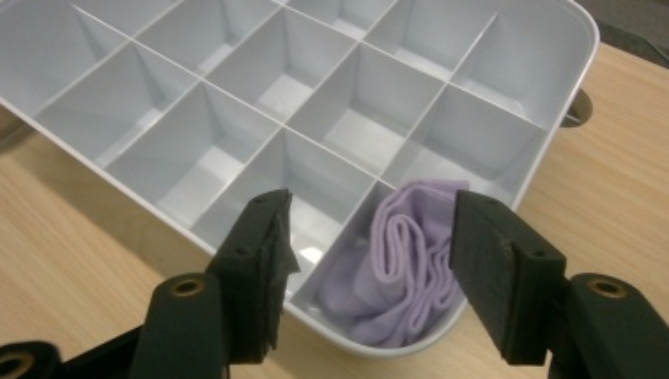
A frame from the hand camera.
**Please report the distance between the lens and the spot at pixel [285, 321]. Round it. Spell it out.**
Nine inches

**what depth is the spot at pixel [200, 20] at
Round it. Spell it out.**
Eleven inches

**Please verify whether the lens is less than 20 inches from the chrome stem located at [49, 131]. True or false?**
No chrome stem in view

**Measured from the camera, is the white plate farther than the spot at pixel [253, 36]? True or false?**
Not in view

**the spot at pixel [149, 293] or the folded lilac cloth nearer to camera**
The folded lilac cloth

**Where in the image can you see the tray?**
[572, 61]

